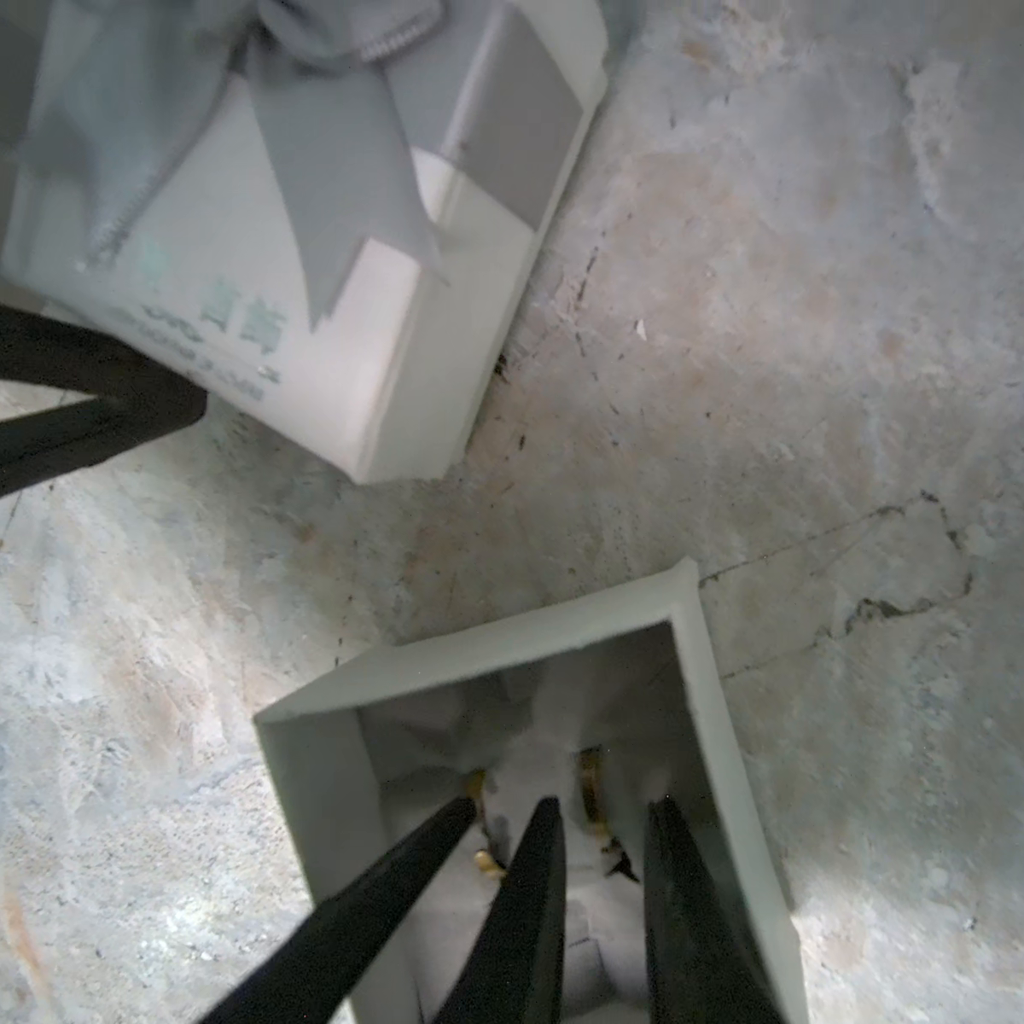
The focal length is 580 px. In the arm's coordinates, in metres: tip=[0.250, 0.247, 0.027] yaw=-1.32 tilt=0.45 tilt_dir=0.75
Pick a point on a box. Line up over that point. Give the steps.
Box: pixel (369, 386)
Spot straight below the gripper: (617, 783)
Error right in the image ≈ -0.031 m
Error up in the image ≈ 0.067 m
Image right, in the arm's axes = (cos(yaw), sin(yaw)) = (cos(-1.32), sin(-1.32)) = (0.248, -0.969)
Image up, in the arm's axes = (-sin(yaw), cos(yaw)) = (0.969, 0.248)
Move = error right * image right + error up * image up = -0.031 * (0.248, -0.969) + 0.067 * (0.969, 0.248) = (0.057, 0.047) m
New position = tip + move = (0.250, 0.247) + (0.057, 0.047) = (0.307, 0.294) m
Distance to move = sqrt(0.057^2 + 0.047^2) = 0.074 m
Lined up already (within 0.02 m)? 0.074 >= 0.02, so no
